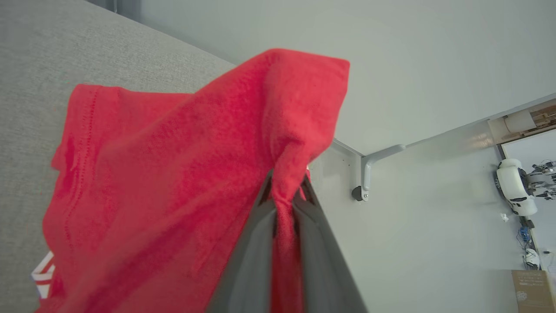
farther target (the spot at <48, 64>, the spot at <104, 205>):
the spot at <48, 64>
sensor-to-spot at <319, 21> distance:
450 mm
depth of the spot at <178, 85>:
250 mm
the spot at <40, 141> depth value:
165 mm
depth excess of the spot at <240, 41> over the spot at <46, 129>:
361 mm
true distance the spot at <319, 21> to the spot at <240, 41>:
197 mm
